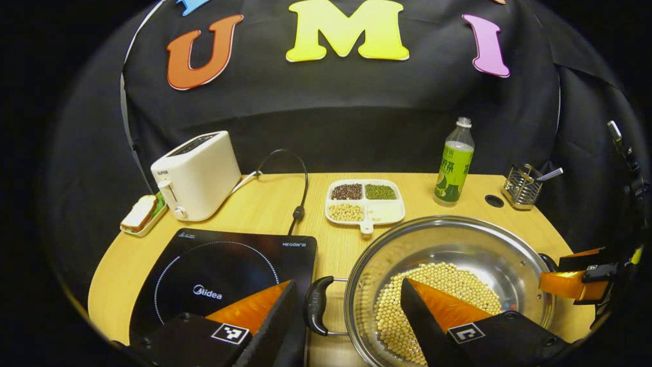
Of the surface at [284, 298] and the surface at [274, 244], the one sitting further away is the surface at [274, 244].
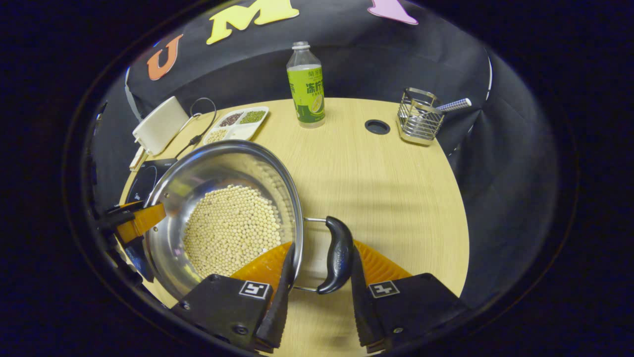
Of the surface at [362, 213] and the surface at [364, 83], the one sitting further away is the surface at [364, 83].
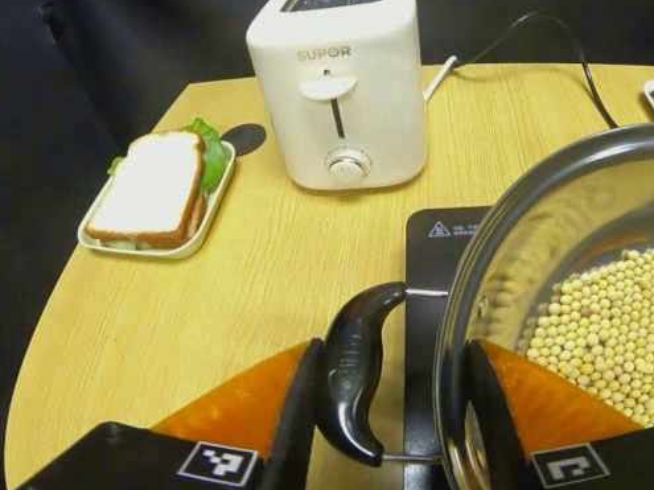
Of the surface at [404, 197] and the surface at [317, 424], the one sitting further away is the surface at [404, 197].
